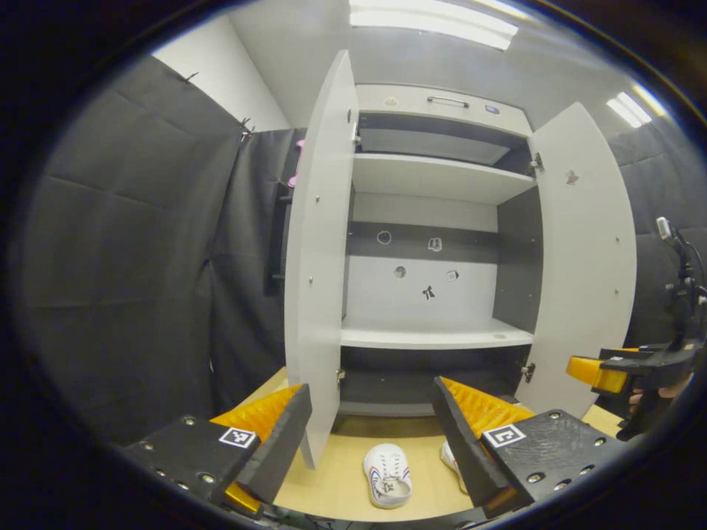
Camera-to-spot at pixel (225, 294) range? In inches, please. That's 34.0 inches.
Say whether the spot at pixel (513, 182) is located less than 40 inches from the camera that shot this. yes
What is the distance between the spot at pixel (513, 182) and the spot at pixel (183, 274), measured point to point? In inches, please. About 45.0 inches, straight-line.
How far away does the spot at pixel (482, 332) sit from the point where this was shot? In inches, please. Close to 20.1 inches.
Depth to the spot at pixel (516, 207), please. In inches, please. The depth is 22.4 inches.
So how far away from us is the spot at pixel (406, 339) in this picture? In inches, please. 18.6 inches, roughly.
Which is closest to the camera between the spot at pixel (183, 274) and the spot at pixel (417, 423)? The spot at pixel (417, 423) is in front.
